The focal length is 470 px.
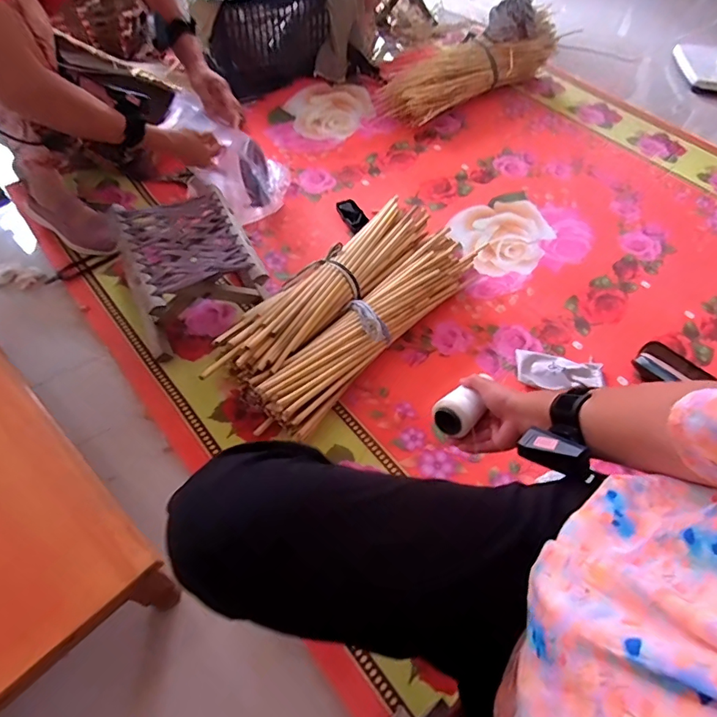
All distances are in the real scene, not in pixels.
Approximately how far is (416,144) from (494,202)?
0.32 metres

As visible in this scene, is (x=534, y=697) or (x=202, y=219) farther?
(x=202, y=219)

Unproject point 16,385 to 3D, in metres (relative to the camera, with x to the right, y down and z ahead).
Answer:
(-0.463, 0.037, 0.635)

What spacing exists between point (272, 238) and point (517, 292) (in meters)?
0.59

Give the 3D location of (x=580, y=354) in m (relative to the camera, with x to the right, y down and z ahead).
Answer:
(0.464, -0.008, 0.977)

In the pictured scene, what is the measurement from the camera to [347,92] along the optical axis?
1.48m

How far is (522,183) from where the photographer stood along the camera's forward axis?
128.8cm

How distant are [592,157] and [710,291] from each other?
0.53 metres

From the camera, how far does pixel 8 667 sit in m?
0.45

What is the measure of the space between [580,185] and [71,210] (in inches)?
50.37

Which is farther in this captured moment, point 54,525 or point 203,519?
point 54,525

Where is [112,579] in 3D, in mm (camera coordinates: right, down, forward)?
(-262, 236, 500)

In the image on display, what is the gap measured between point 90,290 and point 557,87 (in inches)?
61.80

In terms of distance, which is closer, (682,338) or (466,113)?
(682,338)

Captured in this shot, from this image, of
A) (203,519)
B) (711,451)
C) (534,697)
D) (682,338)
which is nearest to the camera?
(711,451)

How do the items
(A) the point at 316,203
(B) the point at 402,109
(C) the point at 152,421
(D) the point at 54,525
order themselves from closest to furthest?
(D) the point at 54,525 → (C) the point at 152,421 → (A) the point at 316,203 → (B) the point at 402,109

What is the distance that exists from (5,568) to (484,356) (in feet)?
2.70

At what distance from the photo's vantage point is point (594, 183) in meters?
1.30

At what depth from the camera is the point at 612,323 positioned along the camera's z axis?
1.03m

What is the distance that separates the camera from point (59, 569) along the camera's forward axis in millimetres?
501

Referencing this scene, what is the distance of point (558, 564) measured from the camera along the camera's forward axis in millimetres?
297

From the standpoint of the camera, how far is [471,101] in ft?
4.84

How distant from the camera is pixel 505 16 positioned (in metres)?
1.42
